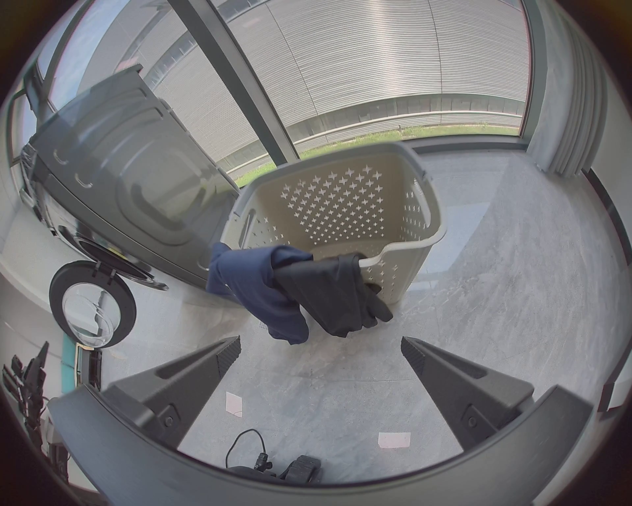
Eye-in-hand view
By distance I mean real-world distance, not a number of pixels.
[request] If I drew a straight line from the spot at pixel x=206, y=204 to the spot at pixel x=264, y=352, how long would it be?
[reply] 20.5 inches.
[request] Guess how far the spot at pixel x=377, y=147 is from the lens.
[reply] 11.9 inches.
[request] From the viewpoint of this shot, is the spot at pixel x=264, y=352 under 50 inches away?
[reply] Yes.
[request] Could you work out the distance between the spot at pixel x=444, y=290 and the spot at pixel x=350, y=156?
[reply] 17.7 inches.
